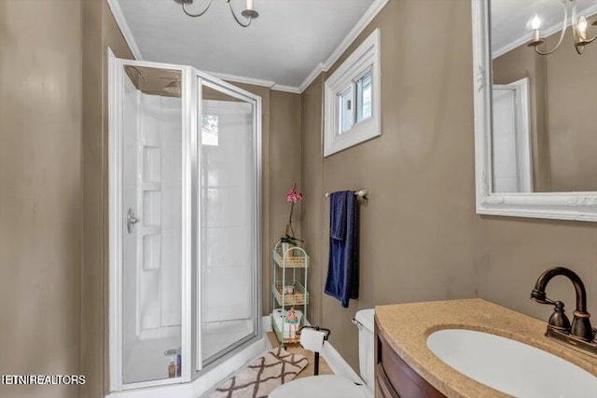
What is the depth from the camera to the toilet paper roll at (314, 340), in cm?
161.4
